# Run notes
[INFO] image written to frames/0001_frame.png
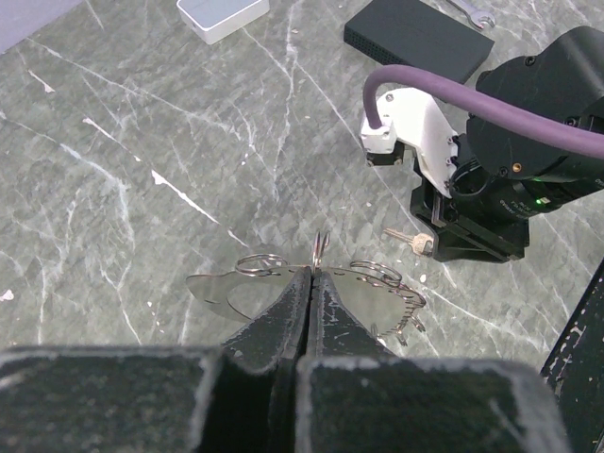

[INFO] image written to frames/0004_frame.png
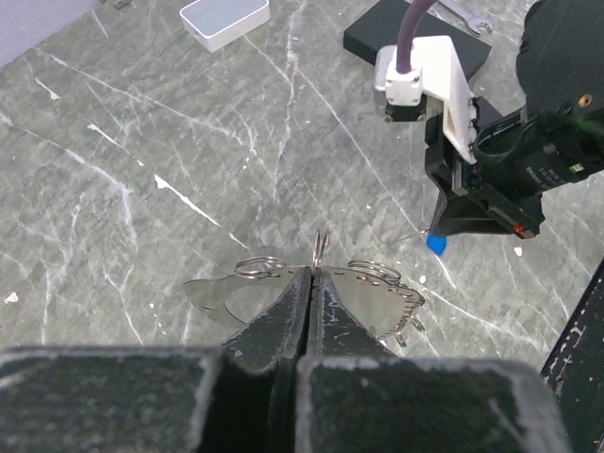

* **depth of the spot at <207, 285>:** 0.405 m
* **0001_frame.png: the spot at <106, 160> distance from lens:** 0.463 m
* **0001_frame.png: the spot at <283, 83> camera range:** 0.497 m
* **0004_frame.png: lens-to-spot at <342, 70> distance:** 0.514 m
